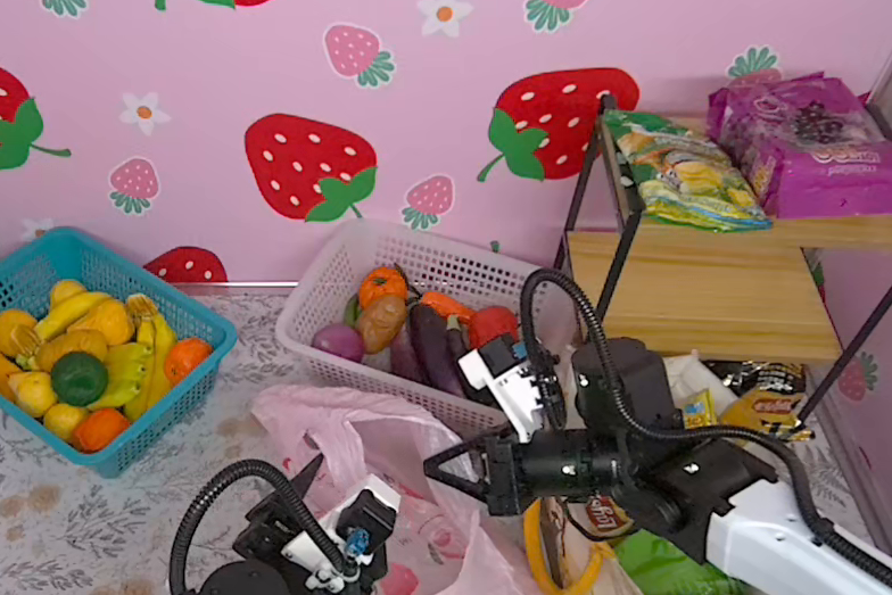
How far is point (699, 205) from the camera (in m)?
0.784
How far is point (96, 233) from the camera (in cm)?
121.0
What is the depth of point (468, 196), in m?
1.167
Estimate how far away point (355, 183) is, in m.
1.153
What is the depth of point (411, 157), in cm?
111.6
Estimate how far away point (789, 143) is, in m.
0.798
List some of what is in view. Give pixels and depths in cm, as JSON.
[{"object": "green yellow snack bag", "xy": [683, 180], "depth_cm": 80.0}, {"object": "small orange pumpkin", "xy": [380, 282], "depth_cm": 117.5}, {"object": "purple onion", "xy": [343, 340], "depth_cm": 111.3}, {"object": "green lime", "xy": [80, 379], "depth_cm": 101.1}, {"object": "purple snack bag", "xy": [812, 147], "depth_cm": 78.9}, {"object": "brown potato", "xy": [382, 317], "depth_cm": 111.5}]
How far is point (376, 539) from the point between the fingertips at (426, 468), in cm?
21.4
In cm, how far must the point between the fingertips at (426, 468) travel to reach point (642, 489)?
21.5
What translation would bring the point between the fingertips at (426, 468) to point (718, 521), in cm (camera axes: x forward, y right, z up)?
-20.6, 17.9, -1.2
